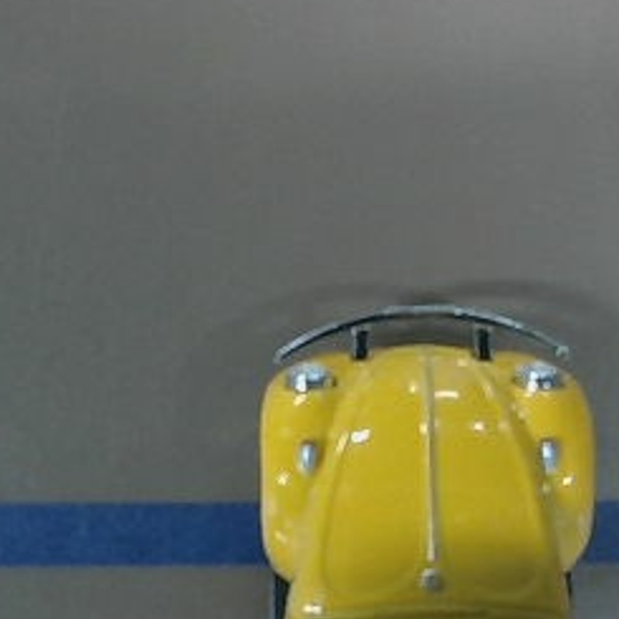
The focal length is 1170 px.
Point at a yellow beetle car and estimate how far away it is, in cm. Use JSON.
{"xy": [425, 468], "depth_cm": 15.1}
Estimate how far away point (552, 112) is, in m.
0.195
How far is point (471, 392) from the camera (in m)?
0.155
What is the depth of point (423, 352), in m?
0.160
